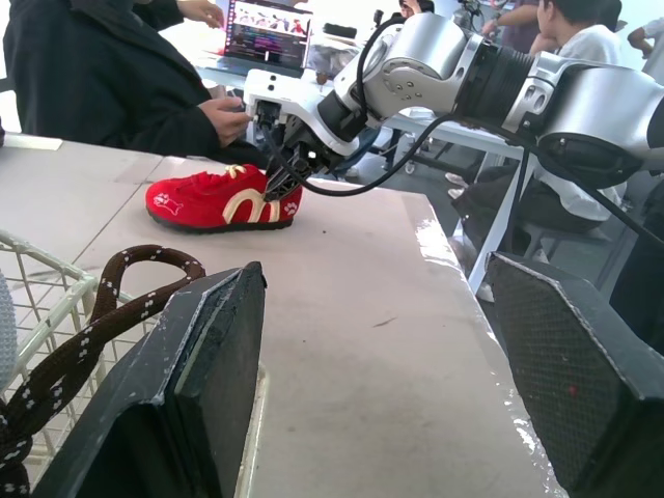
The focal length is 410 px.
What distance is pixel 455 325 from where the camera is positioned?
0.382 metres

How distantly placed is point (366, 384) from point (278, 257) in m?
0.175

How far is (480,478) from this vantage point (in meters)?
0.254

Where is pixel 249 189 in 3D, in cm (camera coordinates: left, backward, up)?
(9.1, -43.5, 6.3)

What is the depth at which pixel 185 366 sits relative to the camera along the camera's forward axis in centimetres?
6.1

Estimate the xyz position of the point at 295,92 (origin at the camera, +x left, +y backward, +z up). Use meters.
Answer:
(0.037, -0.377, 0.144)

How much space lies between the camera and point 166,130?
2.654 feet

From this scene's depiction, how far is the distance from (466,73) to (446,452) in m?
0.271

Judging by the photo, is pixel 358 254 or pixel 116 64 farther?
pixel 116 64

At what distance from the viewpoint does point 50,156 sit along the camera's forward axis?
0.546 meters

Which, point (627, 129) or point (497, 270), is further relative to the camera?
point (627, 129)

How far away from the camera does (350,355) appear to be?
327 mm

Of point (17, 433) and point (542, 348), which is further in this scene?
point (17, 433)

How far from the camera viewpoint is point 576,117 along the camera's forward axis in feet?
0.936

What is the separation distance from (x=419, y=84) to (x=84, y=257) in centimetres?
33.6

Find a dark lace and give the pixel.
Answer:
(115, 310)

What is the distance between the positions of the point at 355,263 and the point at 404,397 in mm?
175

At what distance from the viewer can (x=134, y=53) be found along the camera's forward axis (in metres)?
0.786
